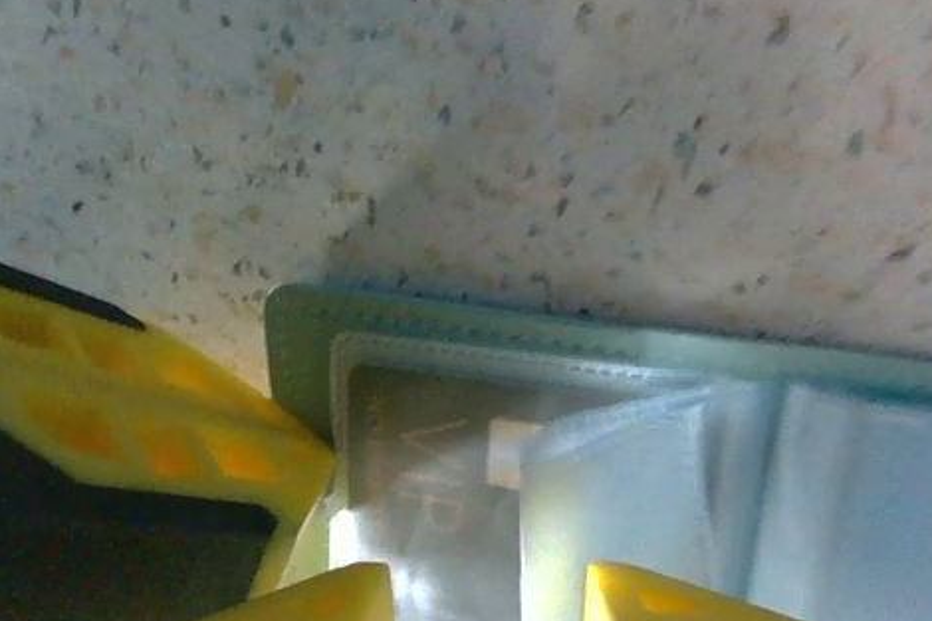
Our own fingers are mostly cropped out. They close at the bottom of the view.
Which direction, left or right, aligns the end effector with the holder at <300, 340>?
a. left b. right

a.

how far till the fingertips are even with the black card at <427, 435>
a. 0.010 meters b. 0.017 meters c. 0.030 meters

c.

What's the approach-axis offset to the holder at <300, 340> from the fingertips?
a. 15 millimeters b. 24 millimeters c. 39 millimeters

c.

